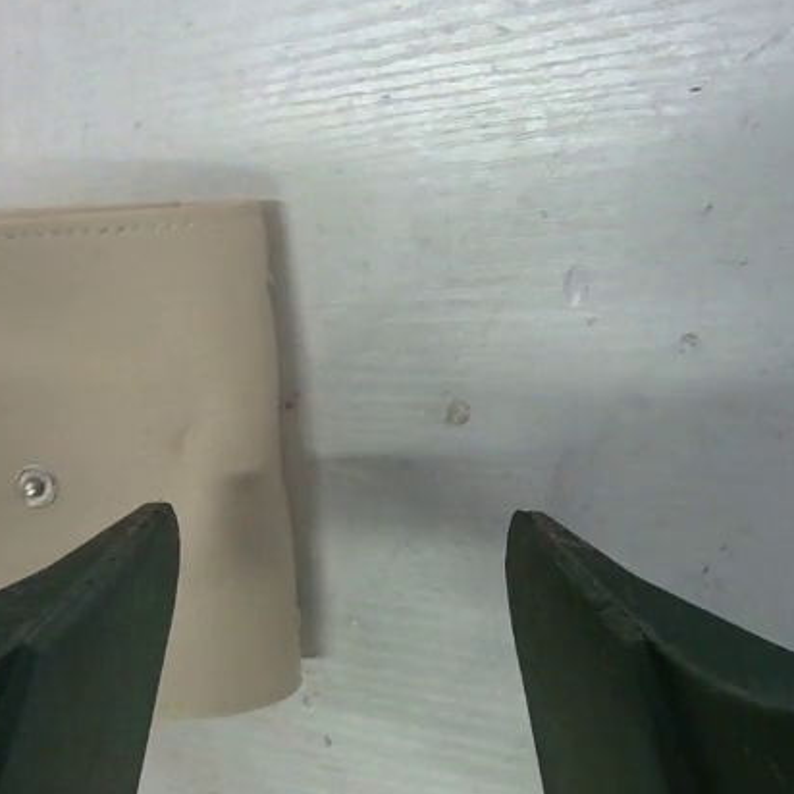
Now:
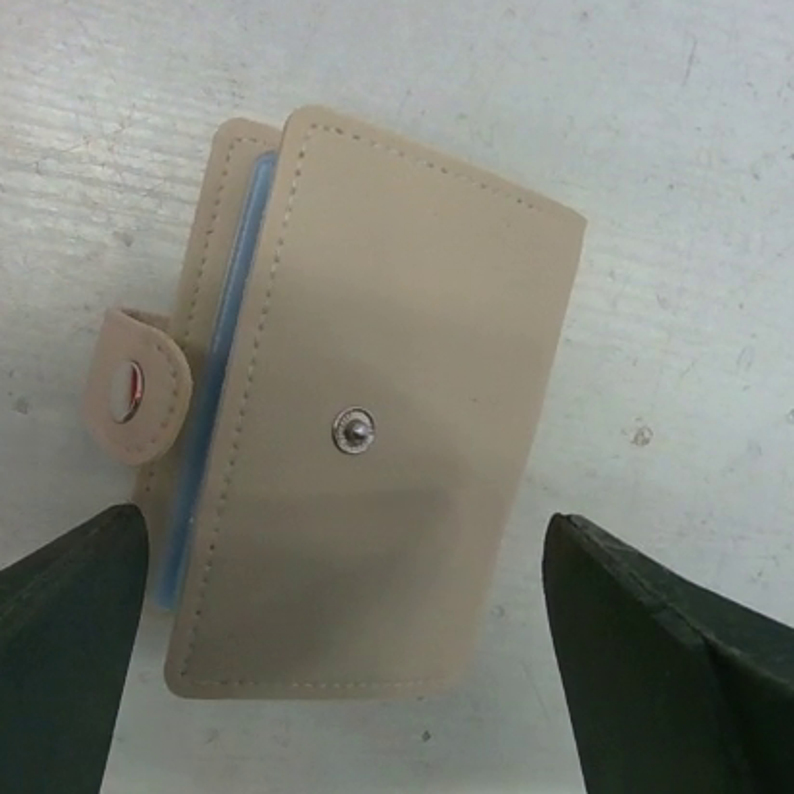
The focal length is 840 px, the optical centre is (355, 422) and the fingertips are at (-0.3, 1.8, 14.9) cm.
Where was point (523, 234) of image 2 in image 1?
[130, 260]
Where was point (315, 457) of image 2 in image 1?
[11, 516]
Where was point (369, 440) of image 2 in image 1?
[49, 491]
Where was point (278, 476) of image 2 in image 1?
out of view
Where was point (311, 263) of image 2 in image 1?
out of view
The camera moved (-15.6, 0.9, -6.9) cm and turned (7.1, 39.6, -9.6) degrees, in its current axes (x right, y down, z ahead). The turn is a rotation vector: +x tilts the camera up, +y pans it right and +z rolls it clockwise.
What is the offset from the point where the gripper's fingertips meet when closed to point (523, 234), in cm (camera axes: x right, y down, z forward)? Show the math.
Same point in image 1: (130, 260)
Lens distortion: small
Corrected for the turn = (130, 260) rotated by (-7.1, -39.6, 9.6) degrees = (-744, 178)
Disparity in x = -744 - 523 = -1267 px
Pixels from centre = -744 - 355 = -1099 px
Depth = (focal length * move right - pixels from centre * move ahead) / disparity = (840 * (-15.6) - (-1099) * (-6.9)) / (-1267) = (-13104 - 7583.1) / (-1267) = -20687.1 / (-1267) = 16.3 cm
Right of the camera = (x - centre x) * depth / focal length = (523 - 355) * 16.3 / 840 = 3.3 cm
Down from the camera = (y - centre y) * depth / focal length = (234 - 422) * 16.3 / 840 = -3.6 cm
From the fingertips = (right, down, depth) - fingertips = (3.3, -3.6, 16.3) - (-0.3, 1.8, 14.9) = (3.6, -5.4, 1.4) cm
Between the fingers? no
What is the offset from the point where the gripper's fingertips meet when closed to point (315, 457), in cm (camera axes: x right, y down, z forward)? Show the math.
Same point in image 1: (11, 516)
Lens distortion: small
Corrected for the turn = (11, 516) rotated by (-7.1, -39.6, 9.6) degrees = (-1300, 573)
Disparity in x = -1300 - 315 = -1615 px
Pixels from centre = -1300 - 355 = -1655 px
Depth = (focal length * move right - pixels from centre * move ahead) / disparity = (840 * (-15.6) - (-1655) * (-6.9)) / (-1615) = (-13104 - 11419.5) / (-1615) = -24523.5 / (-1615) = 15.2 cm
Right of the camera = (x - centre x) * depth / focal length = (315 - 355) * 15.2 / 840 = -0.7 cm
Down from the camera = (y - centre y) * depth / focal length = (457 - 422) * 15.2 / 840 = 0.6 cm
From the fingertips = (right, down, depth) - fingertips = (-0.7, 0.6, 15.2) - (-0.3, 1.8, 14.9) = (-0.4, -1.2, 0.3) cm
Between the fingers? maybe
